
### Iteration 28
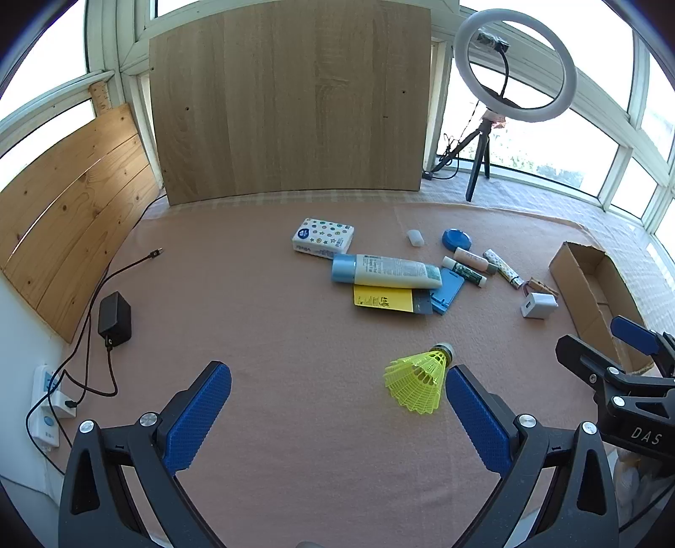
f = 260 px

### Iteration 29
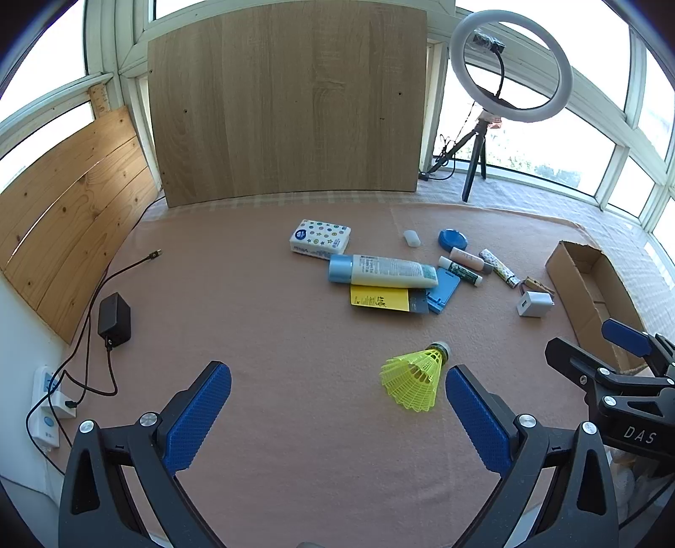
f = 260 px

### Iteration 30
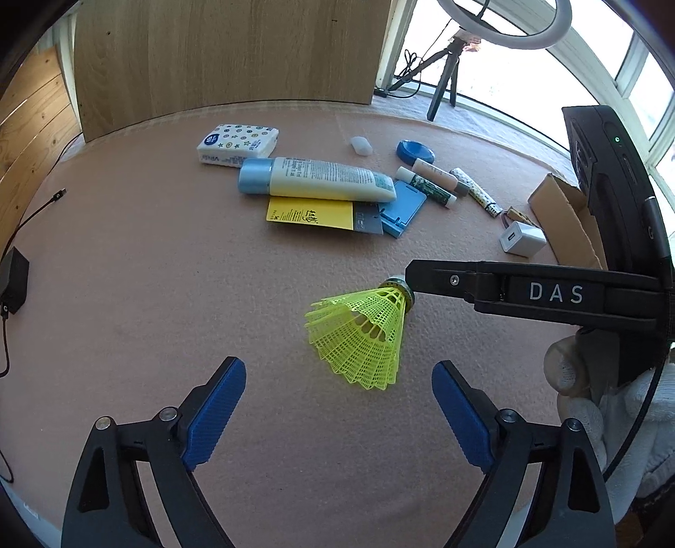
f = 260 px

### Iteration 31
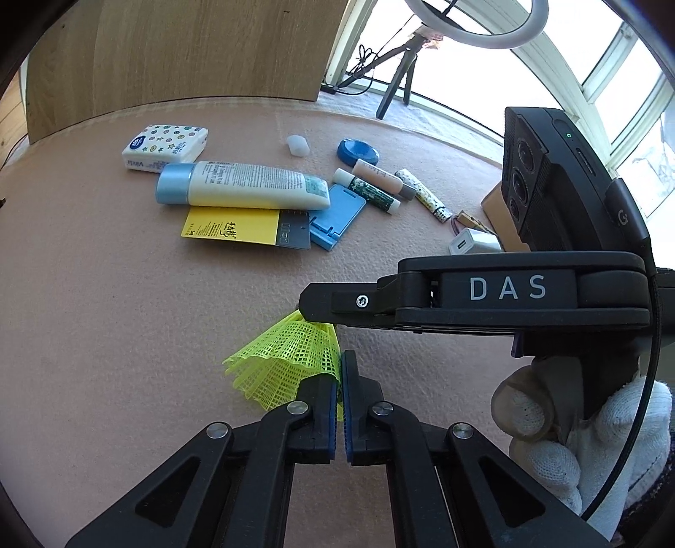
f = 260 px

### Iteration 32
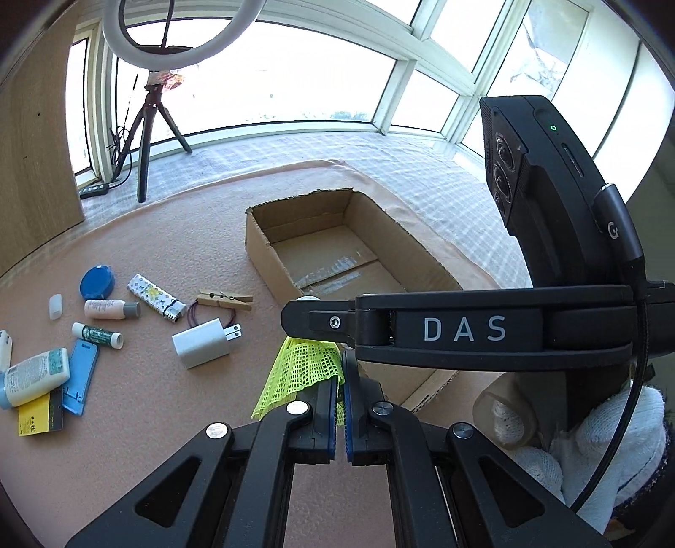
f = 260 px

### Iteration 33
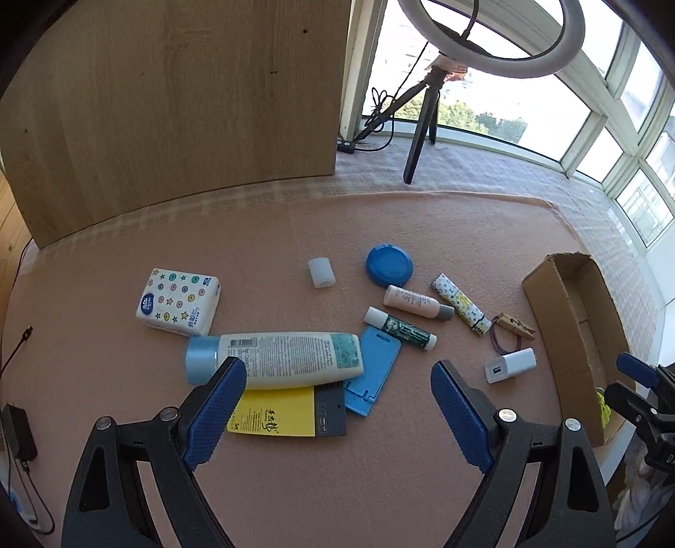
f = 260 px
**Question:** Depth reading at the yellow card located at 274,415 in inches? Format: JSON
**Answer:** {"answer_in": 7.0}

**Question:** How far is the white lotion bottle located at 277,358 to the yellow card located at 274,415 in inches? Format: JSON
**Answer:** {"answer_in": 1.8}

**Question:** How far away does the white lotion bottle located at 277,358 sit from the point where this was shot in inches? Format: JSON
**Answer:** {"answer_in": 7.4}

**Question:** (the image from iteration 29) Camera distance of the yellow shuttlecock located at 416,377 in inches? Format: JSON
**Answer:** {"answer_in": 8.9}

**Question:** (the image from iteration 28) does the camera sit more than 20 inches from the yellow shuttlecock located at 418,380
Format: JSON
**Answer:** {"answer": false}

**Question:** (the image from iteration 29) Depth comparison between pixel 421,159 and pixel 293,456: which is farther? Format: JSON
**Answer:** {"answer": "pixel 421,159"}

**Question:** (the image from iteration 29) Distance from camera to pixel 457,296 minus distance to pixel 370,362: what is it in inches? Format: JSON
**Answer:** {"answer_in": 2.3}

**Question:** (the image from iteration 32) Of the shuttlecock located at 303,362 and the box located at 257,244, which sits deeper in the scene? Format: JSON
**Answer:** {"answer": "box"}

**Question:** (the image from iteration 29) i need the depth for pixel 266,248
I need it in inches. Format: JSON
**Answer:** {"answer_in": 15.2}

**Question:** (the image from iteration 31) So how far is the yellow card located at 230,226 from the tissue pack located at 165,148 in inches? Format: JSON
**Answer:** {"answer_in": 4.3}

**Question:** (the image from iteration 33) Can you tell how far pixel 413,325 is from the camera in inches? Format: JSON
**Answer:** {"answer_in": 9.7}

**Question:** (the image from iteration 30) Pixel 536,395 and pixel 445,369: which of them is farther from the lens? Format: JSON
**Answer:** {"answer": "pixel 536,395"}

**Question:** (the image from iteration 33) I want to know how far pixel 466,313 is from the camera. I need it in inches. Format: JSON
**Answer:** {"answer_in": 9.9}

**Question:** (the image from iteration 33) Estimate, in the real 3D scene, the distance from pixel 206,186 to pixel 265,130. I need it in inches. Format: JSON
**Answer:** {"answer_in": 4.3}

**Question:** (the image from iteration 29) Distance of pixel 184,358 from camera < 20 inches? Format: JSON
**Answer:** {"answer": true}

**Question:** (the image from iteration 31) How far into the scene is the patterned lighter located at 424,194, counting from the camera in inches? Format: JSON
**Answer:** {"answer_in": 10.8}

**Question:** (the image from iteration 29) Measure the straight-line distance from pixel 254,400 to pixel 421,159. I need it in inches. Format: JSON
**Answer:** {"answer_in": 23.9}

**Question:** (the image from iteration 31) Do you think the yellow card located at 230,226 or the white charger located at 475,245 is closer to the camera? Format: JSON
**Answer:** {"answer": "yellow card"}

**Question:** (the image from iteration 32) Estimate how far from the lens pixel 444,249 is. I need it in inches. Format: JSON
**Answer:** {"answer_in": 17.4}

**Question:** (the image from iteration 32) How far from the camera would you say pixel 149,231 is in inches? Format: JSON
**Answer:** {"answer_in": 11.1}

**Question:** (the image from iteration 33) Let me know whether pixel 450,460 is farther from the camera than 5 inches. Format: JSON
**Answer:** {"answer": true}

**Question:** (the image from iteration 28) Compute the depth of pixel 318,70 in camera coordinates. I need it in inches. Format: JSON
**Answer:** {"answer_in": 13.3}

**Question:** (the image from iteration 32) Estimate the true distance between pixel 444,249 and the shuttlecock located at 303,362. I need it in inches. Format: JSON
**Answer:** {"answer_in": 16.0}

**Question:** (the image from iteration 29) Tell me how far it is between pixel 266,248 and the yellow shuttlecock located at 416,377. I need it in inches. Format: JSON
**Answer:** {"answer_in": 11.2}

